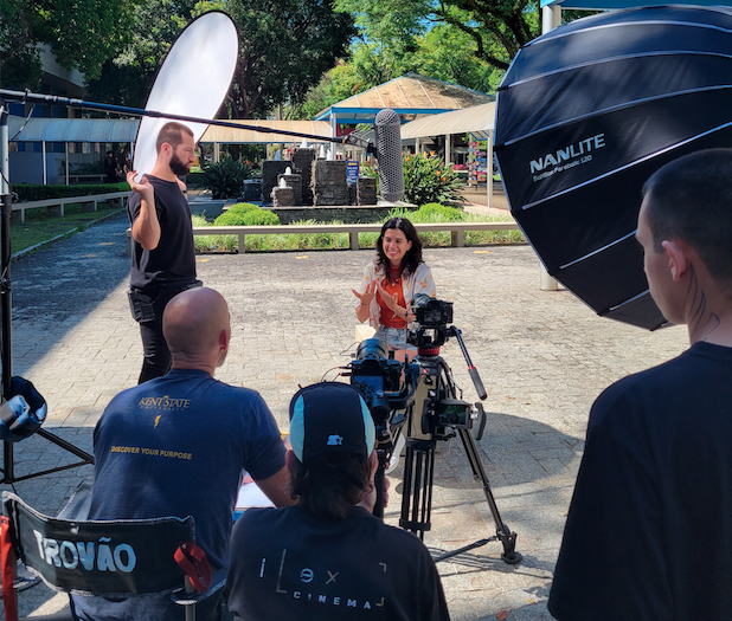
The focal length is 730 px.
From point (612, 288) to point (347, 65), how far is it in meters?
50.8

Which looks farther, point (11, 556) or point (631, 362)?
point (631, 362)

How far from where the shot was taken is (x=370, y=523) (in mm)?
1888

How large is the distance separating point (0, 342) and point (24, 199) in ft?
86.3

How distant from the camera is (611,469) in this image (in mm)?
1382

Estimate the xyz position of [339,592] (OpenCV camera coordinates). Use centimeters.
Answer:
(-7, 70, 180)

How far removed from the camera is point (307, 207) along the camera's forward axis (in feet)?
68.9

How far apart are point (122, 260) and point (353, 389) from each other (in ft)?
47.5

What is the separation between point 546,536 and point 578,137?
98.0 inches

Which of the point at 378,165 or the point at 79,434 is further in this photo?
the point at 79,434

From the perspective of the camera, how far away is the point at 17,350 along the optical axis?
8.29 meters

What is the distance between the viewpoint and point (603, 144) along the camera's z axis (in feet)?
8.38

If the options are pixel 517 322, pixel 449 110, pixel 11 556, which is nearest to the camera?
pixel 11 556

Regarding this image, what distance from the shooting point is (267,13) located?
4775 cm

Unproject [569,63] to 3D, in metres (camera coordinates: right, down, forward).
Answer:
(0.73, -0.89, 2.63)

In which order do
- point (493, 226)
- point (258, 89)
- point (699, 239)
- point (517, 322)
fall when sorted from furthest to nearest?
1. point (258, 89)
2. point (493, 226)
3. point (517, 322)
4. point (699, 239)

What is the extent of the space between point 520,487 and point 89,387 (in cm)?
428

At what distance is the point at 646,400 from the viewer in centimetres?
137

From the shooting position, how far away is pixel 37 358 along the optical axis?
7.98m

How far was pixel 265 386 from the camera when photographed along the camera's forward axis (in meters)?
6.91

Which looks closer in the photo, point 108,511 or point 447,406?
point 108,511

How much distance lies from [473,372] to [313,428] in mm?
1645

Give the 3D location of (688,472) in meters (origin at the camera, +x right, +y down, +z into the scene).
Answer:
(0.60, 0.30, 1.35)
